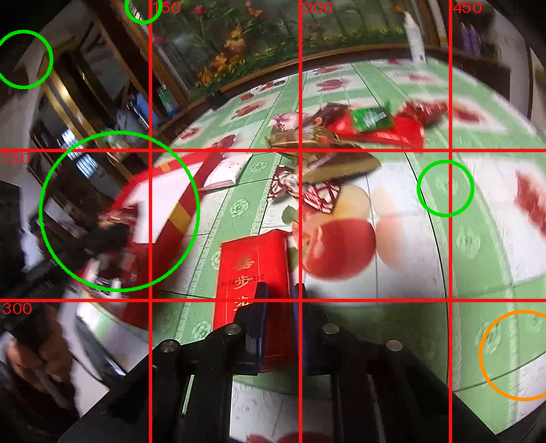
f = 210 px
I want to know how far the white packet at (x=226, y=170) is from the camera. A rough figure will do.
249 millimetres
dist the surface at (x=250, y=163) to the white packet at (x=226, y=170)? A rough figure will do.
33 millimetres
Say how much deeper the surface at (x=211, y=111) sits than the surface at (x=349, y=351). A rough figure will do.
554 millimetres
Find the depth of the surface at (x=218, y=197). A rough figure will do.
243 millimetres
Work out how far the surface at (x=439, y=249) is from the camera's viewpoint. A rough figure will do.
111 millimetres
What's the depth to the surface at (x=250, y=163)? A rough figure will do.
262 millimetres
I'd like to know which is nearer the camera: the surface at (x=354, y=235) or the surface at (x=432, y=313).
The surface at (x=432, y=313)
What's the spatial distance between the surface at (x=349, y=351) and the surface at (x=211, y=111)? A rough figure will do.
775 millimetres
